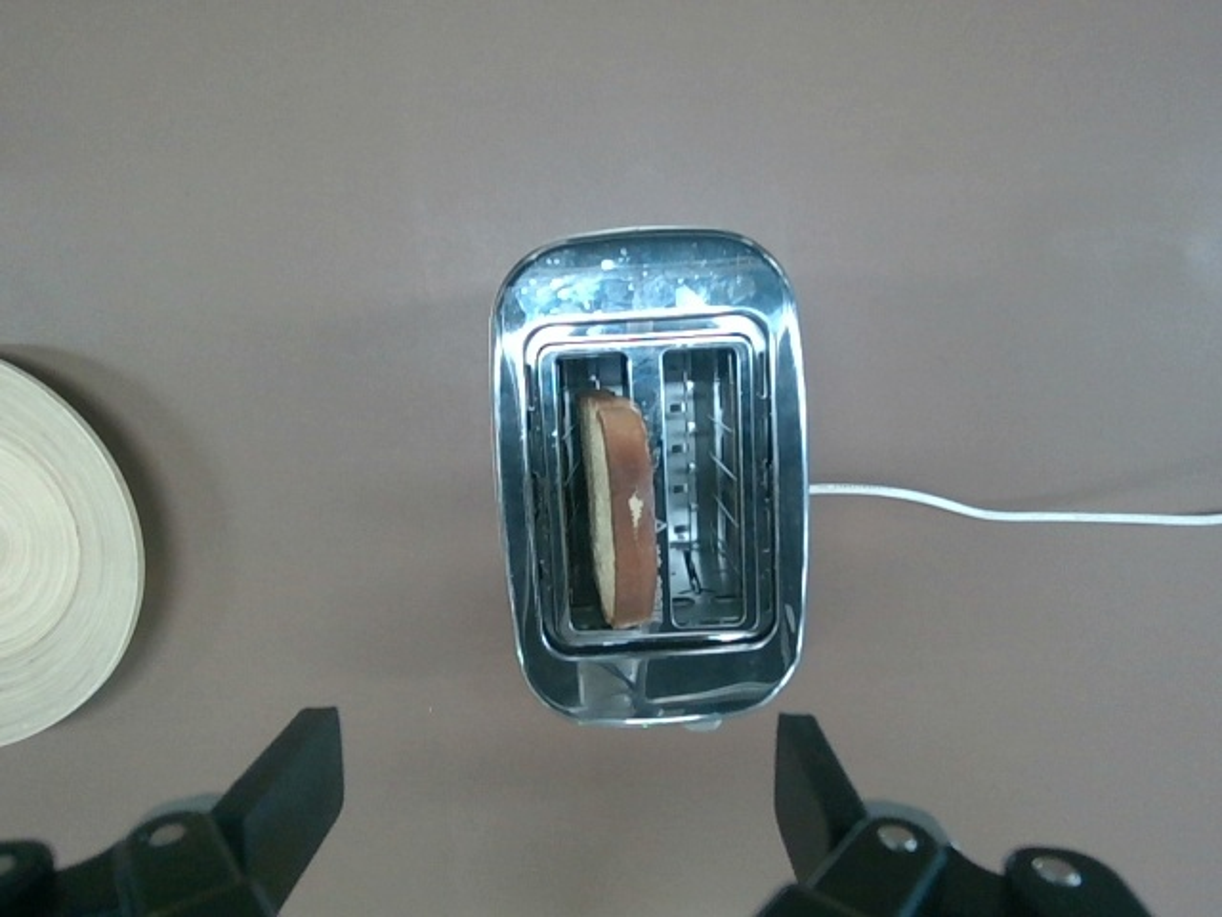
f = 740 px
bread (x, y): [623, 511]
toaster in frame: Yes
